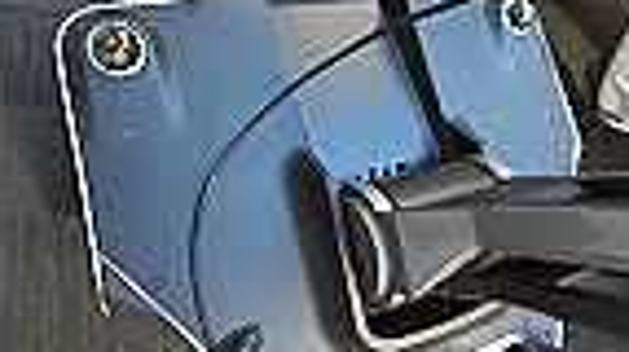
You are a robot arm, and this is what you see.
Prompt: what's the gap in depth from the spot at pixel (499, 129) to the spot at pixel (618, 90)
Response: 28.7 cm.

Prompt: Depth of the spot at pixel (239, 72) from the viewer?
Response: 42.9 cm.

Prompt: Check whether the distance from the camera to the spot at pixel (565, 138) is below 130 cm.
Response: Yes.

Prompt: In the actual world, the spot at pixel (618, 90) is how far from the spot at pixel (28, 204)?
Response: 110.7 cm.

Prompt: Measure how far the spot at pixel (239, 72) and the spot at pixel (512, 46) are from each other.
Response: 39.0 cm.

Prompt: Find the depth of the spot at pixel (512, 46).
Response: 56.0 cm.

